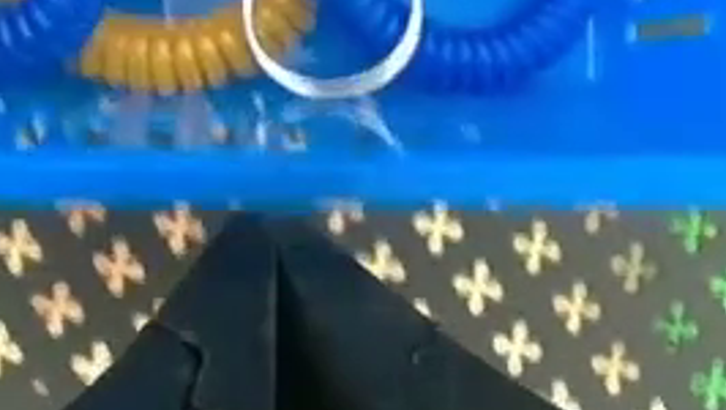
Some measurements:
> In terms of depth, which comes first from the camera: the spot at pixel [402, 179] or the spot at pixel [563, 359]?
the spot at pixel [402, 179]
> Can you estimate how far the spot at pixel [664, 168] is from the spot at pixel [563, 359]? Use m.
0.063 m
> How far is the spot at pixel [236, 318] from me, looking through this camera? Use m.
0.076 m
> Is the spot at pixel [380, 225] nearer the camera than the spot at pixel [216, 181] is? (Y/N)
N
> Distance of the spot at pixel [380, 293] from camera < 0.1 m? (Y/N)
Y
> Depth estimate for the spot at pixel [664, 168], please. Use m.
0.098 m
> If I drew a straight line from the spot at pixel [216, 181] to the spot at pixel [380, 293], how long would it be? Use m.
0.018 m
